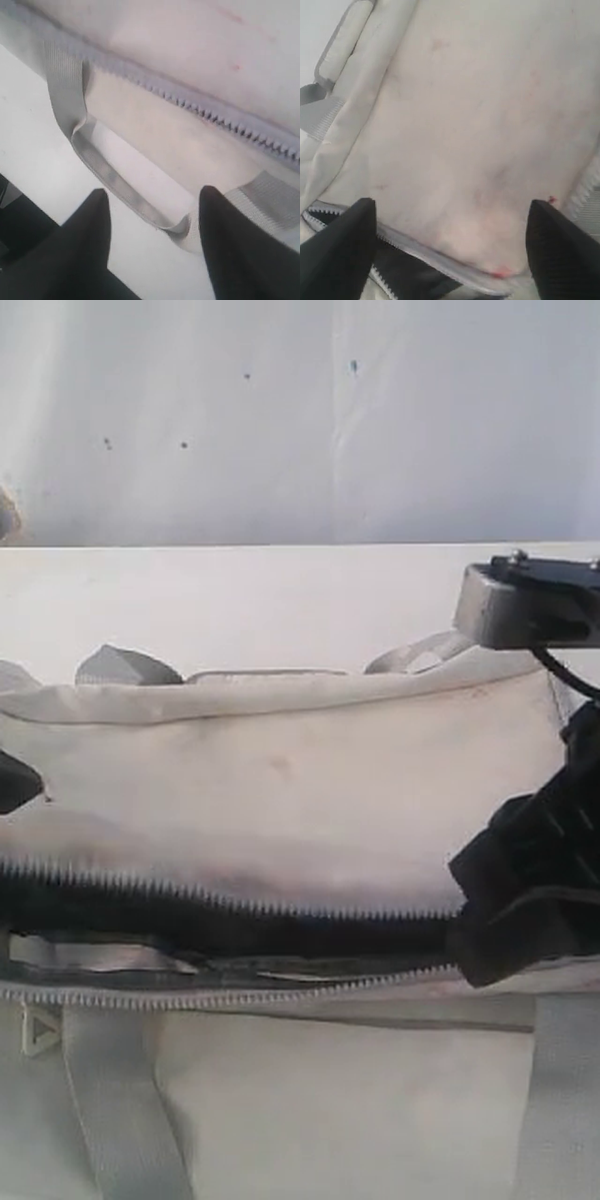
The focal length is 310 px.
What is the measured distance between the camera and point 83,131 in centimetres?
30.5

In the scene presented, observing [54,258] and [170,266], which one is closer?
[54,258]

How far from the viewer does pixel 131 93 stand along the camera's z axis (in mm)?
268

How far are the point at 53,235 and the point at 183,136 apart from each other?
7.09 inches

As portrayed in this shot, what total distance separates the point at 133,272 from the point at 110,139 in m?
0.13

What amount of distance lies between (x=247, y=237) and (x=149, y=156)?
199 millimetres

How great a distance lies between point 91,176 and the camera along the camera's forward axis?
12.33 inches

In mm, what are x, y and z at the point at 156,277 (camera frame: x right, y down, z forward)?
(5, 119, 297)

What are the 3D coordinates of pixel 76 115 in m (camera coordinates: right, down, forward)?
(-0.072, -0.034, 0.299)

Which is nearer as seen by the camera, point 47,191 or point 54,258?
point 54,258

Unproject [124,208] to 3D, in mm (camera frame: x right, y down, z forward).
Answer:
(-25, 57, 303)

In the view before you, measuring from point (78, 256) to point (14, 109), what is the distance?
30.2cm

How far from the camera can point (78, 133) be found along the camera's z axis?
0.30 m

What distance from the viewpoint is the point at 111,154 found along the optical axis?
302 millimetres

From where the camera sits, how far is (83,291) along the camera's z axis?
8.3 centimetres

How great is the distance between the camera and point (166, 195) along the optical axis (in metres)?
0.29

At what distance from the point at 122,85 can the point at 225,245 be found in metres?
0.21

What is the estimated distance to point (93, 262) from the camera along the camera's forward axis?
3.75 inches

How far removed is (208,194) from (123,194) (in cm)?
19.7

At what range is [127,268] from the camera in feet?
1.01

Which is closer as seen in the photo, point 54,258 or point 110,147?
point 54,258
